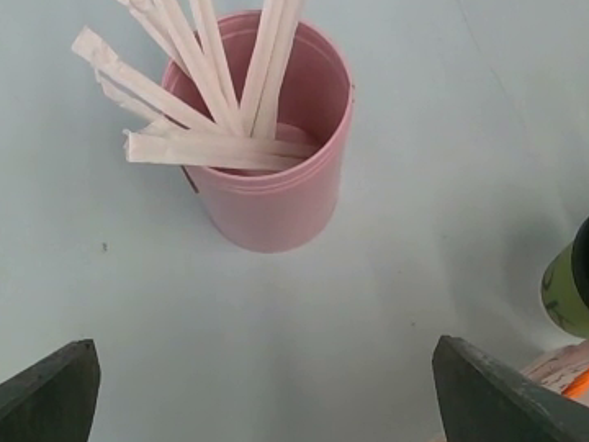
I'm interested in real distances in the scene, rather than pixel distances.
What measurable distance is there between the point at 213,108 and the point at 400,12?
0.233 m

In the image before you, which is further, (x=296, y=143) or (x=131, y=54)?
(x=131, y=54)

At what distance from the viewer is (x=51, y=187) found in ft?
1.668

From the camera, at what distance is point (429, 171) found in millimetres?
505

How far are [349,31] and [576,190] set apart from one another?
22.2 centimetres

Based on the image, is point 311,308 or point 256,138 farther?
point 311,308

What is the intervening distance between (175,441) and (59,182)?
0.733 ft

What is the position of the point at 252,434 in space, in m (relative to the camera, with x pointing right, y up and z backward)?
(-0.030, -0.153, -0.450)

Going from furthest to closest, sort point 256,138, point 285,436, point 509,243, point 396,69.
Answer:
point 396,69
point 509,243
point 285,436
point 256,138

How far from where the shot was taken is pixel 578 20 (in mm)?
540

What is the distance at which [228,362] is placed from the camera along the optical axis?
1.526ft

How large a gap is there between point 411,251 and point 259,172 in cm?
15.6

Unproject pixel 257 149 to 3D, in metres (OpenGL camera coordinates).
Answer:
(-0.023, 0.043, -0.393)

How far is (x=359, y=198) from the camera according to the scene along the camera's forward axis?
499 mm

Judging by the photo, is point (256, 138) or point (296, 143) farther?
point (296, 143)

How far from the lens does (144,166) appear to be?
20.14 inches

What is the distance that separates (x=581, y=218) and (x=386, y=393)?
200 millimetres

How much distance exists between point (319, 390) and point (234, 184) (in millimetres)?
182

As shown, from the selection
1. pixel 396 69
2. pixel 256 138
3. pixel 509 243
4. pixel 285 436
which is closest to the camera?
pixel 256 138

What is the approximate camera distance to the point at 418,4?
54.8 centimetres

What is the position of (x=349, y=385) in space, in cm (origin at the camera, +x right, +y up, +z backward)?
(4.0, -11.9, -45.8)

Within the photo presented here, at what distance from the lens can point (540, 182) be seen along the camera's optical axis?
1.641 ft

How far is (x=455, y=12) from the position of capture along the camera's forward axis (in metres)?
0.545
